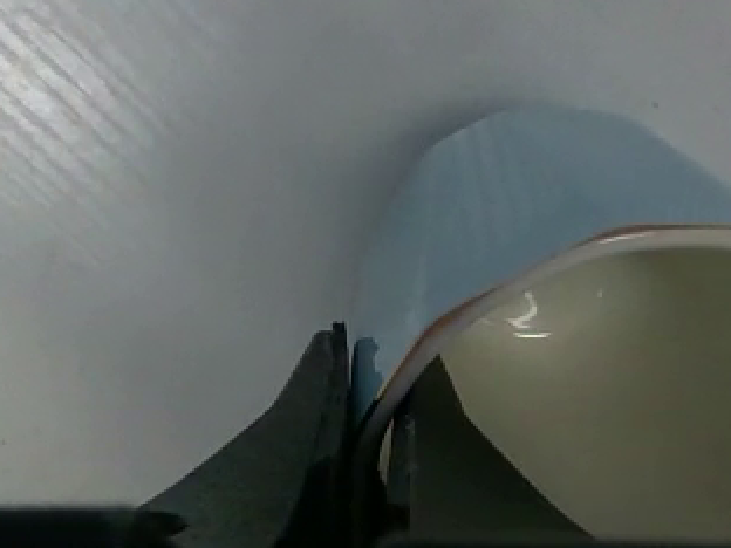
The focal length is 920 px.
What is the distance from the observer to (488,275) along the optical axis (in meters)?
0.12

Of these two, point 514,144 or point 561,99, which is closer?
point 514,144

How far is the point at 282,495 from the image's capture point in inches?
3.32

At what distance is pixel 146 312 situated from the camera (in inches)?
8.75

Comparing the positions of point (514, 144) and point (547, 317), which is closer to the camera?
point (514, 144)

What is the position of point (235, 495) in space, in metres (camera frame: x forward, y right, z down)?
(0.084, -0.012, 0.020)

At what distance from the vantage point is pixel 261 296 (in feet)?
0.73

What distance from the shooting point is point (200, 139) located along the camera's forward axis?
20.8 centimetres

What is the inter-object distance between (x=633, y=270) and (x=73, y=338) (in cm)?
13.1

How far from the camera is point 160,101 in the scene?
0.671 feet

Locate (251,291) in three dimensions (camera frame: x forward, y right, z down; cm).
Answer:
(22.3, -2.7, 0.4)

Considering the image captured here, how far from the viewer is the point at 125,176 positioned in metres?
0.21

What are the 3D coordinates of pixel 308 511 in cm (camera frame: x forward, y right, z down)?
(8.2, -0.5, 2.1)

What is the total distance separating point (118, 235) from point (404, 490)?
14.4cm

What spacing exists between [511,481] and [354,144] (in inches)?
5.37

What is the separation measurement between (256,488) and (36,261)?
0.14 meters

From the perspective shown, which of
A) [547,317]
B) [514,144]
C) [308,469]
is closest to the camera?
[308,469]

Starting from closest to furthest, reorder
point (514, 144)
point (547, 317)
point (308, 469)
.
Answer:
1. point (308, 469)
2. point (514, 144)
3. point (547, 317)

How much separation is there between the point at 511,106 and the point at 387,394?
0.12m

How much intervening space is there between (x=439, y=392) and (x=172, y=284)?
0.390ft

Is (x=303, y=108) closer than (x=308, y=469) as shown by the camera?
No

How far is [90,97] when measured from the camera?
0.663 feet

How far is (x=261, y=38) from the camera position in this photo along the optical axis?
202 mm
